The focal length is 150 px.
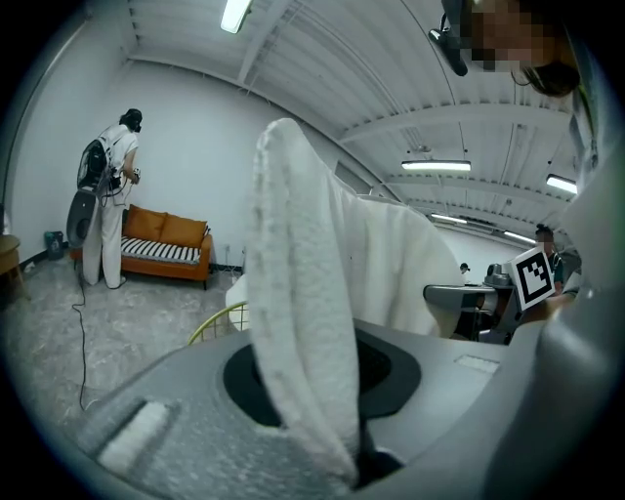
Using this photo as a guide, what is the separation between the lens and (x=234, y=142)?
5.329 ft

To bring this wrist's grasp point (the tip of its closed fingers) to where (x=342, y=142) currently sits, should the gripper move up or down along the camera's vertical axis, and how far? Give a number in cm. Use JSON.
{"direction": "up", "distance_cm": 199.6}

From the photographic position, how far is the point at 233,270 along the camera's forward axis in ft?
6.969

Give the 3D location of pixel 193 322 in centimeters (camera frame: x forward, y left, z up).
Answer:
(93.9, 101.4, -63.4)

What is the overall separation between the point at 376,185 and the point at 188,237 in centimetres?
416.9

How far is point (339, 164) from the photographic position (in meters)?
2.815

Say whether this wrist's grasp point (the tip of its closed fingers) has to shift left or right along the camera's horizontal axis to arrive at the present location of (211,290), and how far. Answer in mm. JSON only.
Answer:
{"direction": "left", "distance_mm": 1208}

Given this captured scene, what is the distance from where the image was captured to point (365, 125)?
6.306 ft

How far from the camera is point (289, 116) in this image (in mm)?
1919

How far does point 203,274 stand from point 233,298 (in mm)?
607

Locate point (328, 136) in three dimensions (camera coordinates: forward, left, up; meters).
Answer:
(2.279, -0.228, 1.985)

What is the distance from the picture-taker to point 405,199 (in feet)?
14.513

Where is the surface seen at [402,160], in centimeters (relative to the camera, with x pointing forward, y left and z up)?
(256.6, -181.6, 180.3)

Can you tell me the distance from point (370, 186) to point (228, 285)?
3789 mm

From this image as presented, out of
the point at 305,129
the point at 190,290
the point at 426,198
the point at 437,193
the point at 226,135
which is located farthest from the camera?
the point at 426,198

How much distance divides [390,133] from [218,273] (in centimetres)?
349.5

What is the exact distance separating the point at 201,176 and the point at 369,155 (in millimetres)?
3211

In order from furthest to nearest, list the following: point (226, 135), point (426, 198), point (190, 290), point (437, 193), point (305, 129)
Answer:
1. point (426, 198)
2. point (437, 193)
3. point (305, 129)
4. point (226, 135)
5. point (190, 290)

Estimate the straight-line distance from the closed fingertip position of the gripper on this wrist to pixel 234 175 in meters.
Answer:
2.260

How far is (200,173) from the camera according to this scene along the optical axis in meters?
1.504

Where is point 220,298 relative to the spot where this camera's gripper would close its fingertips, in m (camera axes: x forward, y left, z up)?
(1.272, 1.040, -0.506)

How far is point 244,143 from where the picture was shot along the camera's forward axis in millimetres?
1700

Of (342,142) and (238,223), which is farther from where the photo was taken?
(342,142)

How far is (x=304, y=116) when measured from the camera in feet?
6.244

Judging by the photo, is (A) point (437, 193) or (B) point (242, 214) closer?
(B) point (242, 214)

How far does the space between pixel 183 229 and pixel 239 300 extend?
1209 mm

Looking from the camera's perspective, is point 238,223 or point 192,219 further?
point 238,223
